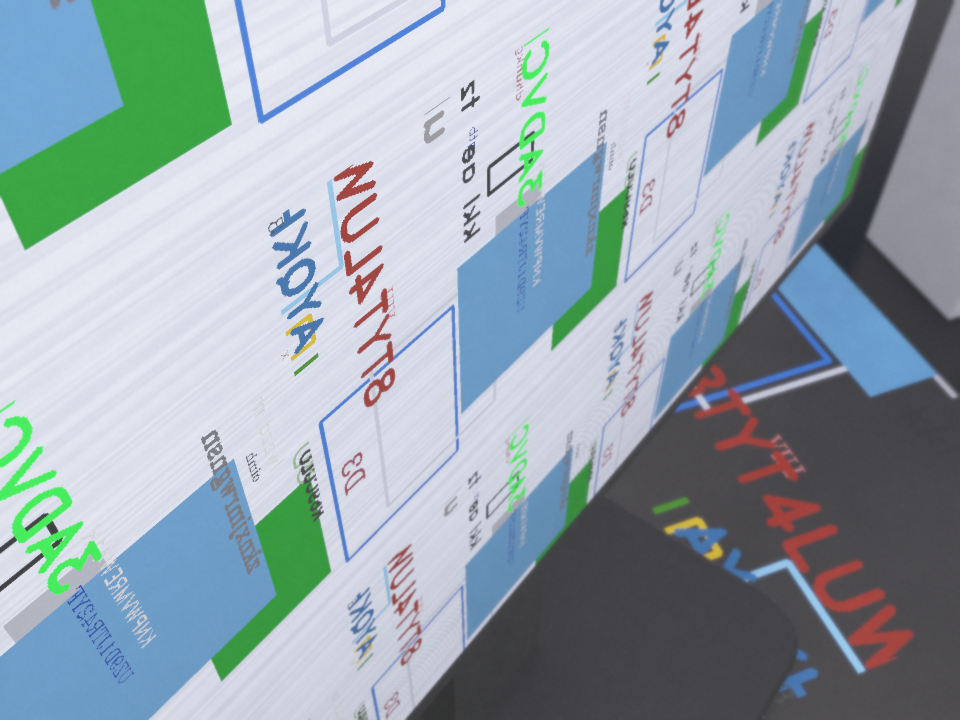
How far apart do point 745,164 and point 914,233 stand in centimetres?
173.5

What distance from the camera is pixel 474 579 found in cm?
28.3

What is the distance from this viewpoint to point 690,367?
14.55 inches

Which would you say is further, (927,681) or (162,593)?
(927,681)

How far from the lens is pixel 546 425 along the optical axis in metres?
0.271

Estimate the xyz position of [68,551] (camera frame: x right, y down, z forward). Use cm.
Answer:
(-5.8, 2.7, 13.8)

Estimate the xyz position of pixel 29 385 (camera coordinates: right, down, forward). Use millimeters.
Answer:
(-54, 3, 118)

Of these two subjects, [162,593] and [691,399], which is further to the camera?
[691,399]

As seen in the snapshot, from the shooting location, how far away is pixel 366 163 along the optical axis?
0.496 feet

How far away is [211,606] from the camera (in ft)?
0.573

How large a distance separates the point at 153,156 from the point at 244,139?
0.014 metres

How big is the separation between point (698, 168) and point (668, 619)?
0.226 m

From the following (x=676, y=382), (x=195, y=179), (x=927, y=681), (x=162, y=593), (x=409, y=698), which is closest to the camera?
(x=195, y=179)

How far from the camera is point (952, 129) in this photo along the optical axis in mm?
1706

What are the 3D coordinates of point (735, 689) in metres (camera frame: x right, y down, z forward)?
(0.105, 0.136, 0.405)

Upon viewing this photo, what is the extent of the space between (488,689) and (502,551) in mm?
123

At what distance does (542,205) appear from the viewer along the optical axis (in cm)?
20.7

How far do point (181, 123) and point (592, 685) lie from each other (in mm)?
341

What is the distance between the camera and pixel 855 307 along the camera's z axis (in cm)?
57.0

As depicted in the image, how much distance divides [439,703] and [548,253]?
0.718 ft

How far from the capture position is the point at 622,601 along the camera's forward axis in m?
0.432

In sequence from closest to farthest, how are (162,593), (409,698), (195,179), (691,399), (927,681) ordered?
(195,179)
(162,593)
(409,698)
(927,681)
(691,399)
